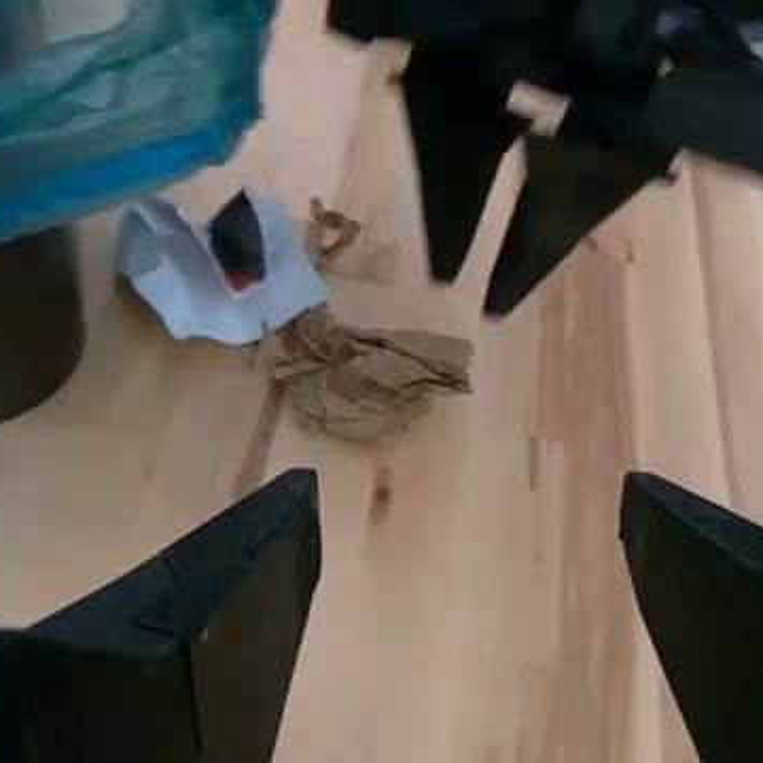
Input: Horizontally, is the gripper to the left or right of the crumpled brown paper scrap located at (367, 380) in the frame?
Output: right
Input: I need the crumpled brown paper scrap located at (367, 380) at the white wrapper located at (210, 276). Do I move it left or right in the picture?
Output: left
